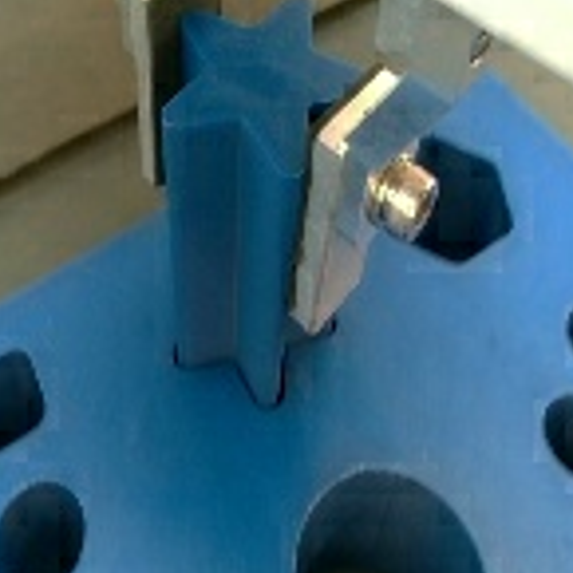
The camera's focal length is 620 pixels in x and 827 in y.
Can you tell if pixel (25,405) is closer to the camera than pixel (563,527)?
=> nope
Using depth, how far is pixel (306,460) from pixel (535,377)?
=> 0.067 meters
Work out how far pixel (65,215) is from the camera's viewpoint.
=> 0.265 meters
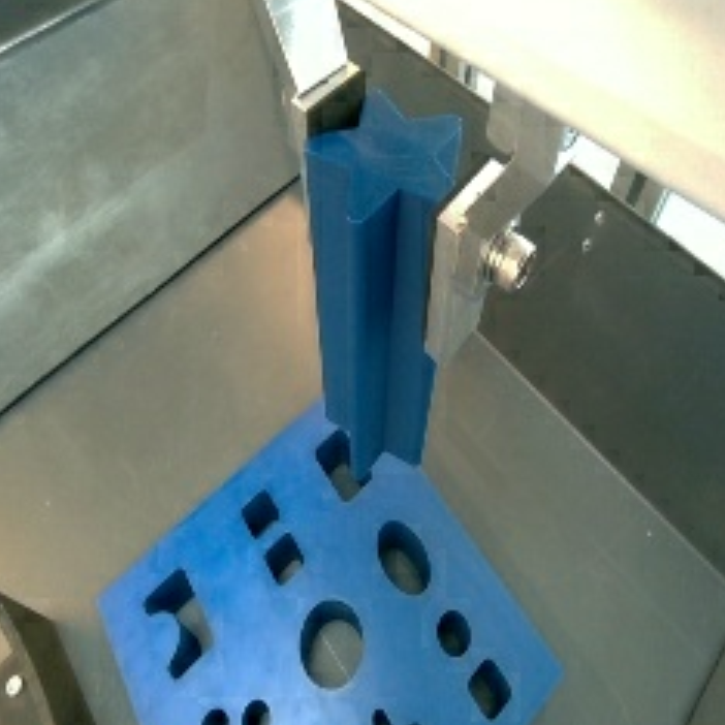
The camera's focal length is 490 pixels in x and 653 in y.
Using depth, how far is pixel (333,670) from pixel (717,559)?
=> 0.310 meters
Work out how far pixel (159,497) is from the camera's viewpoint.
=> 0.423 meters
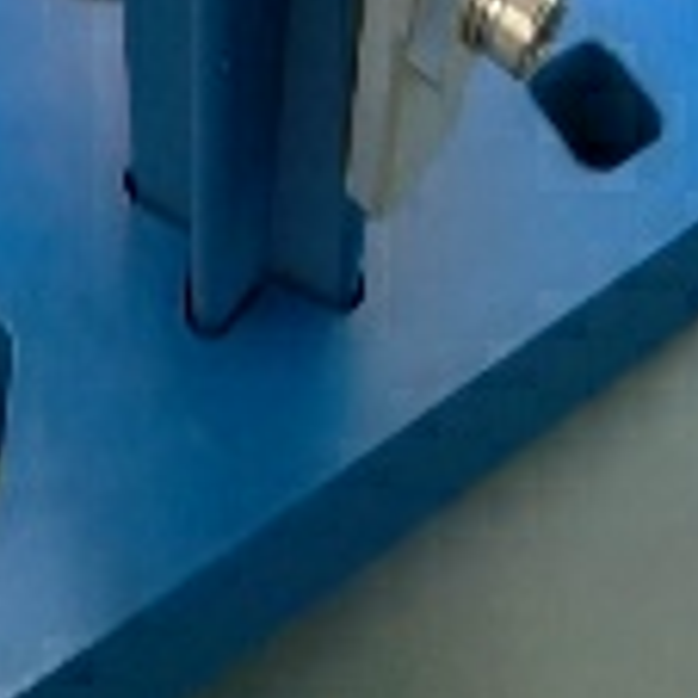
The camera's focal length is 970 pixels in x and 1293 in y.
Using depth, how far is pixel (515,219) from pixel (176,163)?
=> 0.064 meters
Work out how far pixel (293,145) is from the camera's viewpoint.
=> 0.139 meters
